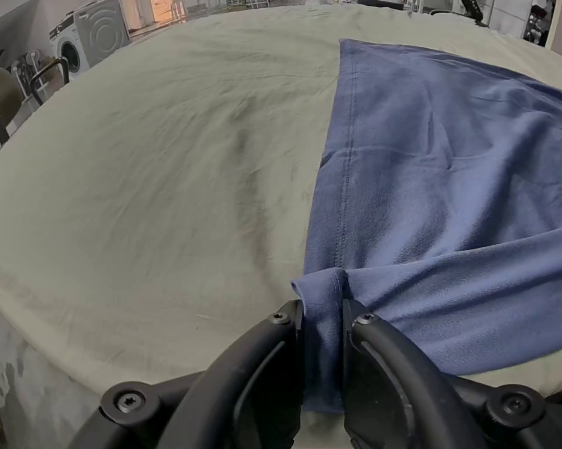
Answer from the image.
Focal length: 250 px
Prompt: What margin of depth does the spot at pixel (213, 220) have over the spot at pixel (250, 351), in cm?
Response: 8.6 centimetres.

Prompt: Find the depth of the spot at pixel (199, 44). Use cm.
Response: 44.1 centimetres.

Prompt: Report the depth value at the spot at pixel (413, 171). Use cm.
Response: 15.1 centimetres.

Prompt: What's the depth to the spot at pixel (281, 53), in cm?
Response: 32.3 centimetres.

Prompt: Who is nearer to the camera, the spot at pixel (163, 110) or the spot at pixel (330, 353)?
Response: The spot at pixel (330, 353).

Prompt: Compute the norm of the vector from the spot at pixel (163, 110) to the spot at pixel (330, 353). Use cm.
Response: 29.8 centimetres.

Prompt: If you measured straight from the spot at pixel (213, 220) to the spot at pixel (199, 44) with a ruler, what would you get, in cm?
Response: 50.1 centimetres.

Prompt: The spot at pixel (250, 351) from the spot at pixel (413, 171), distance, in cm?
Response: 14.8 centimetres.

